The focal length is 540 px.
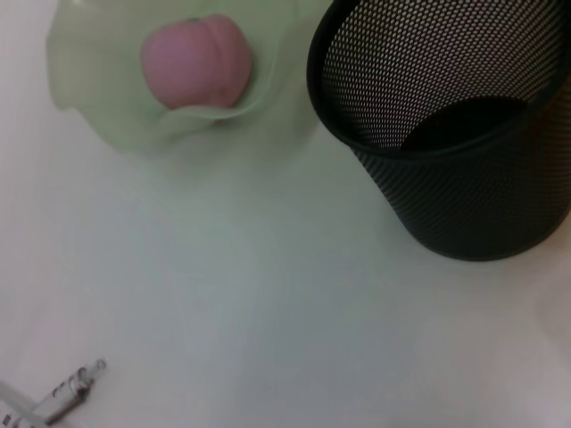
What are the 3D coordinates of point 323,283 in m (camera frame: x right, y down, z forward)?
(0.015, 0.033, 0.263)

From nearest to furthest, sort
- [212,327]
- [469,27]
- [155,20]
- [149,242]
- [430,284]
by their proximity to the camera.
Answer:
[469,27] < [430,284] < [212,327] < [149,242] < [155,20]

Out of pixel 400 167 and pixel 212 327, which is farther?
pixel 212 327

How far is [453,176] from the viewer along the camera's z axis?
0.542 feet

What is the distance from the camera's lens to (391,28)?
0.208 meters

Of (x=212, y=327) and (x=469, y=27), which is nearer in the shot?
(x=469, y=27)

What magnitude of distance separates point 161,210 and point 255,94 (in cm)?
9.0

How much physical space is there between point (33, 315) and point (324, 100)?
253mm

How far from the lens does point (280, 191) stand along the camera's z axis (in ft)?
0.968

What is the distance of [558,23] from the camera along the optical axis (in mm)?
178

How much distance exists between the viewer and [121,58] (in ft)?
1.184

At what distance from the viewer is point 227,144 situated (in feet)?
1.068

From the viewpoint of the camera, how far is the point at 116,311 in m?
0.310

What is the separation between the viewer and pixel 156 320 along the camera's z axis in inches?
11.66

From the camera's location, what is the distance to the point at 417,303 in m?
0.239

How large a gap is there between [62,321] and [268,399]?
0.486 feet

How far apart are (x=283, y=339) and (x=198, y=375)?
1.91 inches

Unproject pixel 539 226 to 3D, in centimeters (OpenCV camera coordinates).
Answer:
(9.7, 0.4, 21.4)

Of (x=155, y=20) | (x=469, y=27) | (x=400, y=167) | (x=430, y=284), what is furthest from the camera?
(x=155, y=20)

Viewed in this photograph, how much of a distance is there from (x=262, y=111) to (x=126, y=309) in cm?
14.0

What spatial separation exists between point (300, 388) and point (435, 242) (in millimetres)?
90

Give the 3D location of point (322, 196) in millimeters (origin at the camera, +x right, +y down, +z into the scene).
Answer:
(16, -10, 282)
